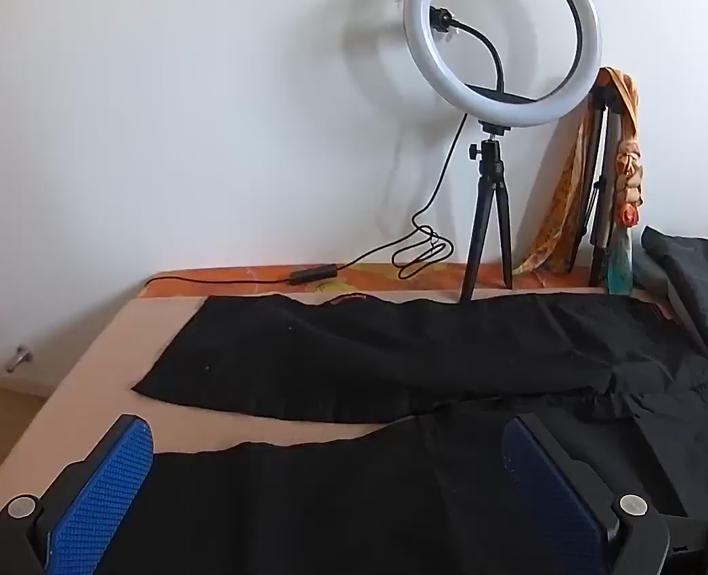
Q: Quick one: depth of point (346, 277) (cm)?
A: 55.8
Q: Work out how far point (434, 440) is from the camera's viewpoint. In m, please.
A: 0.304
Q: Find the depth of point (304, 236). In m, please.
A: 0.580
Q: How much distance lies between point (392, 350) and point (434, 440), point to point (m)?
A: 0.114
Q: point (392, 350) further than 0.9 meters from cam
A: no
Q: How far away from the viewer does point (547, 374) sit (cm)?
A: 34.8
